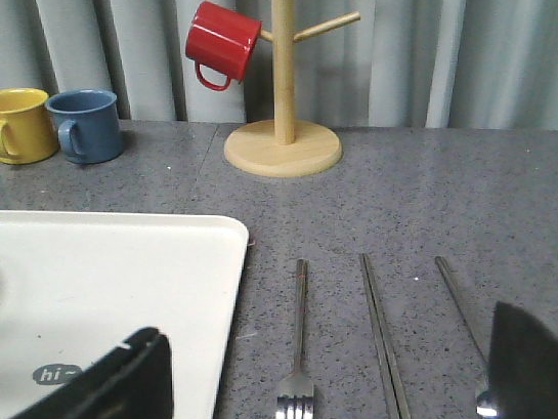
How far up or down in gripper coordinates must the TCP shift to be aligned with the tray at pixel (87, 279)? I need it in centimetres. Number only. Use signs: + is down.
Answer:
12.4
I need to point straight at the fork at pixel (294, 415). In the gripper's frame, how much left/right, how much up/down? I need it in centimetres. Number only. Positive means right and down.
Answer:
[-2.4, 15.9]
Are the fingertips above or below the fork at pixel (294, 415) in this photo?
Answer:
above
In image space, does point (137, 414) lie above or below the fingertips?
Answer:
below
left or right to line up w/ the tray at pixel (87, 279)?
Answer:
left
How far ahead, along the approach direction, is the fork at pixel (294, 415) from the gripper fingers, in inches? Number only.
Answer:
6.4
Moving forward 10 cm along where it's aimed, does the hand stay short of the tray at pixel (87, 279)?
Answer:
yes
